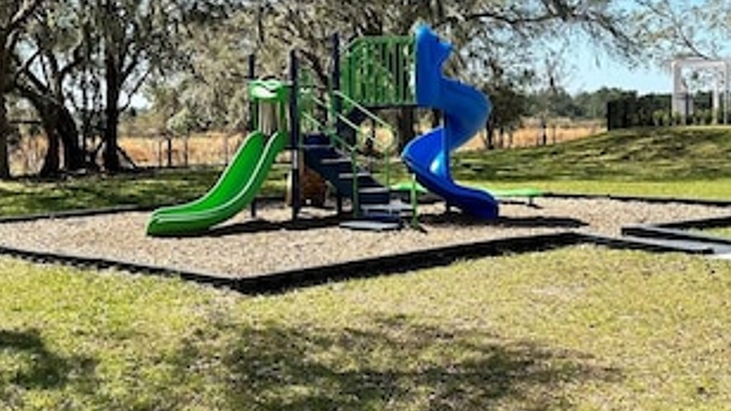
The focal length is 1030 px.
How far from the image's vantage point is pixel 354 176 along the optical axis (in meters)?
11.6

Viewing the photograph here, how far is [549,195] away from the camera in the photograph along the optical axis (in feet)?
50.0

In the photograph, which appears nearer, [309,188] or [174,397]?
[174,397]

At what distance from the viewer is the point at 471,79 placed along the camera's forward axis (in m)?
25.8

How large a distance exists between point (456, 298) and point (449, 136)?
4.67 m

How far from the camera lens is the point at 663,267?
8735 millimetres

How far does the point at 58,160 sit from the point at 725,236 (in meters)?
17.1

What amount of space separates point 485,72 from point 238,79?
6452mm

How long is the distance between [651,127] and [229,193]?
22860 millimetres

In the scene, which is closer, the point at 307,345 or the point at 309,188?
the point at 307,345

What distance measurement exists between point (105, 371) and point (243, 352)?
82 centimetres

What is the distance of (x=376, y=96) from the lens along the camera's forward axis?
477 inches

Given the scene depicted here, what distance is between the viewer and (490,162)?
26.5 metres

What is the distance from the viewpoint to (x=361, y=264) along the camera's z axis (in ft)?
28.3

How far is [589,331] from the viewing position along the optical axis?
6390 millimetres

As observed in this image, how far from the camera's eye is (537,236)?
10178mm

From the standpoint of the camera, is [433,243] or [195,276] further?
[433,243]

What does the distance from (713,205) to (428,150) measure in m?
3.95

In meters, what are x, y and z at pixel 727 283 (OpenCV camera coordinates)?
(2.67, 0.57, 7.93)

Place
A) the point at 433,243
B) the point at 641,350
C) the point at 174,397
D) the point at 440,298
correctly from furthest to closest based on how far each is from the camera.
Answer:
the point at 433,243 → the point at 440,298 → the point at 641,350 → the point at 174,397

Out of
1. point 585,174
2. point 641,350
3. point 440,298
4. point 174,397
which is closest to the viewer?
point 174,397

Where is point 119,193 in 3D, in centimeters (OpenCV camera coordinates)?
(-433, -21, 1793)

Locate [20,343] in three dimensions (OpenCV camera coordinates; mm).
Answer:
(-2037, 813, 6001)
